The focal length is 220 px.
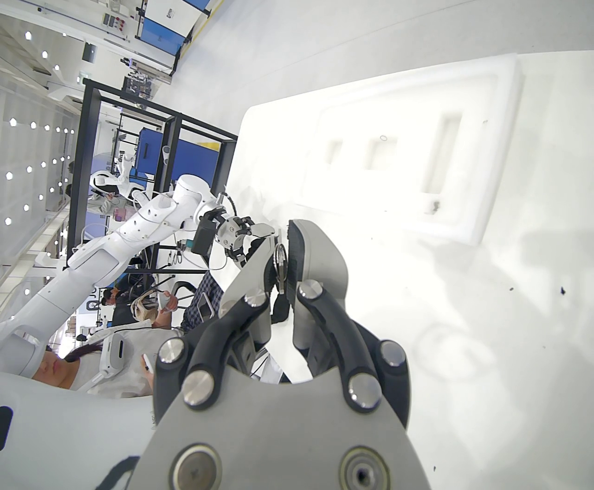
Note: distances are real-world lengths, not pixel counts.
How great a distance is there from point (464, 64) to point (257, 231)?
16.87 inches

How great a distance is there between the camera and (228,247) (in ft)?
1.71

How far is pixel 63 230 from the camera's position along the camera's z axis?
440.8 cm

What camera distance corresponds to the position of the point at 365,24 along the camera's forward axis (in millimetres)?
1080

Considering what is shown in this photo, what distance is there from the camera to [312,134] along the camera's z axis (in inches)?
16.92

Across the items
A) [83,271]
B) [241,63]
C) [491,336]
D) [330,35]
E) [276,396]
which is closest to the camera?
[276,396]

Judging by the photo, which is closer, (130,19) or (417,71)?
(417,71)

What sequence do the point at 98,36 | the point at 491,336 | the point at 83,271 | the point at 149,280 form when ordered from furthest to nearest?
1. the point at 98,36
2. the point at 149,280
3. the point at 83,271
4. the point at 491,336

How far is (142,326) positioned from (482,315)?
111.8 cm

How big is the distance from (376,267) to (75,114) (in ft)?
23.24

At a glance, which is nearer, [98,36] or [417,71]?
[417,71]

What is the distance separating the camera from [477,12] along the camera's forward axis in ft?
2.32

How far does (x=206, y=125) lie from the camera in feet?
3.33

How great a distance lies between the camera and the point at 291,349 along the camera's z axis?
46.8cm

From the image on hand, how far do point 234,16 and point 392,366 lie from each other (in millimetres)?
3828

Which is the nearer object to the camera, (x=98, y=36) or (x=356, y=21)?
(x=356, y=21)

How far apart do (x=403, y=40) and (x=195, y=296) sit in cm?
147.5

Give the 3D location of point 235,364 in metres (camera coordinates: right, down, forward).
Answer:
(-0.018, 0.041, 0.070)

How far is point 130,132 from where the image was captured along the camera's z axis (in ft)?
12.15

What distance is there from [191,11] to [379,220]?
547.0 cm

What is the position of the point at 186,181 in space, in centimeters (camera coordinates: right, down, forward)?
(-24.7, -12.9, 51.6)

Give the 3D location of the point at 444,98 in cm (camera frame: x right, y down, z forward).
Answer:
(19.0, -17.1, 25.8)

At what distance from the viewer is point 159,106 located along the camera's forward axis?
888mm
